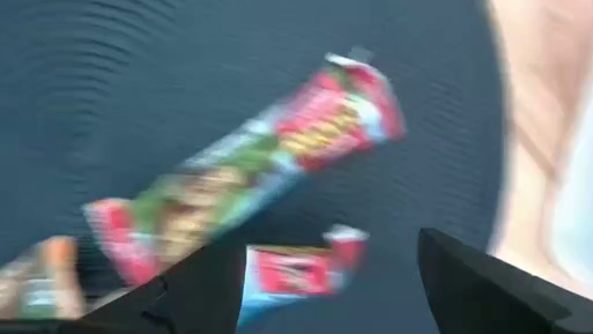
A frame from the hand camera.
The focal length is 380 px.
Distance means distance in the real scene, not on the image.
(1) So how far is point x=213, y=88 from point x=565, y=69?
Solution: Approx. 6.2 inches.
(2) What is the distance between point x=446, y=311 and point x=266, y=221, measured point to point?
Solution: Approx. 3.8 inches.
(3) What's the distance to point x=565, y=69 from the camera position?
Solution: Approx. 6.6 inches.
